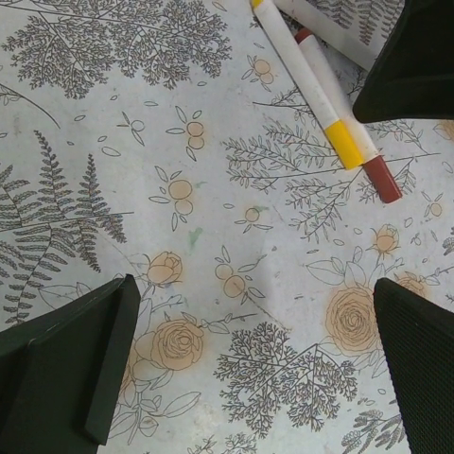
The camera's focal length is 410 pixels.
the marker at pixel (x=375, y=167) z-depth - 26 cm
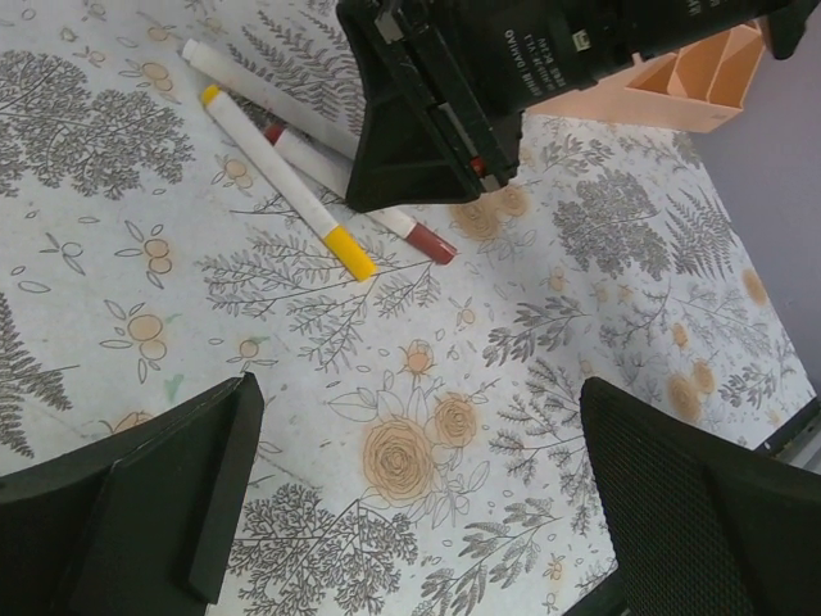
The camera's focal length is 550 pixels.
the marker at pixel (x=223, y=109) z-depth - 27 cm
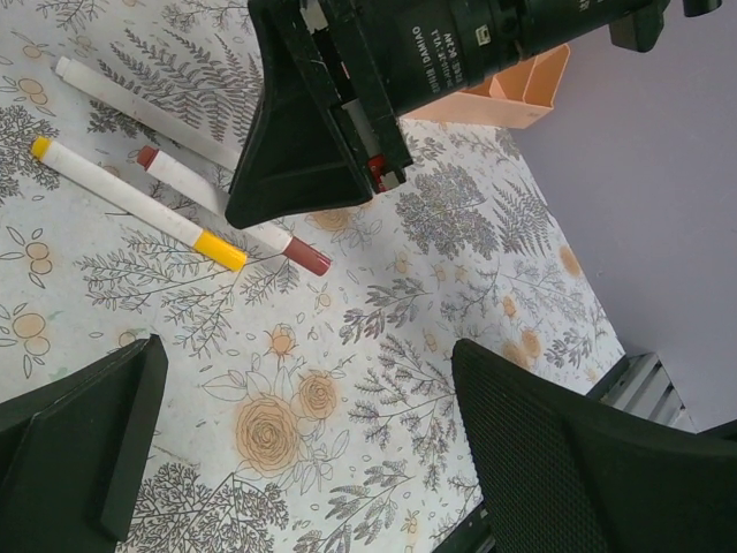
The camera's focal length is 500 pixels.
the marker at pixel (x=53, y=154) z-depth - 24 cm
